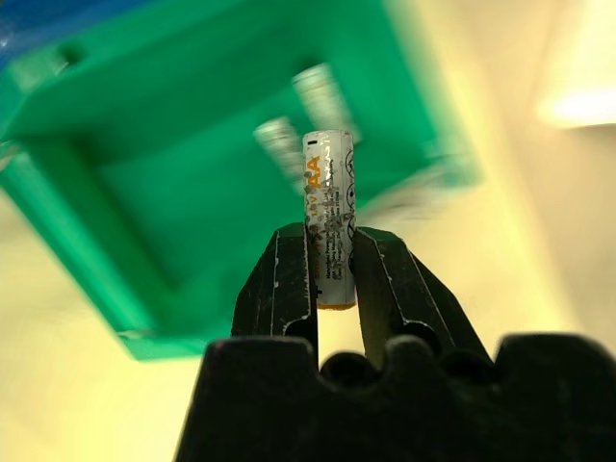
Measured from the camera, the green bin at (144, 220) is 0.20 m away.
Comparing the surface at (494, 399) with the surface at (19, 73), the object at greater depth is the surface at (19, 73).
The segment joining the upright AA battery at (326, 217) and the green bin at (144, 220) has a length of 0.13 m.
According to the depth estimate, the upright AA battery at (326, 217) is 0.10 m from the camera.
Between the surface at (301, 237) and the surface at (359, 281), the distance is 0.02 m.
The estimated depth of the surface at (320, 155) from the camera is 0.10 m.
